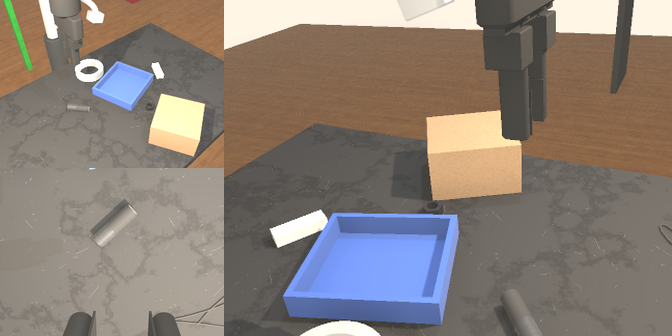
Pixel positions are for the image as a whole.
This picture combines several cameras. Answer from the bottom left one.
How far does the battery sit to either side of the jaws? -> 11mm left
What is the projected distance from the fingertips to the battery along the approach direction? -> roughly 195mm
